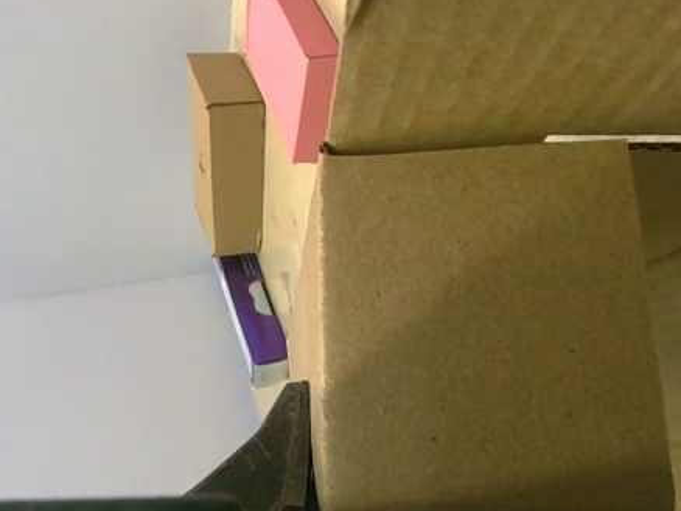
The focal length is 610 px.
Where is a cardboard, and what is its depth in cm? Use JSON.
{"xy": [226, 104], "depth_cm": 52.9}
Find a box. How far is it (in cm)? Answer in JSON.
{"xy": [291, 44], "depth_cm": 36.4}
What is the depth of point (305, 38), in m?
0.35
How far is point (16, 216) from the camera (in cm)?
77.0
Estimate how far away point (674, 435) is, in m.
0.17
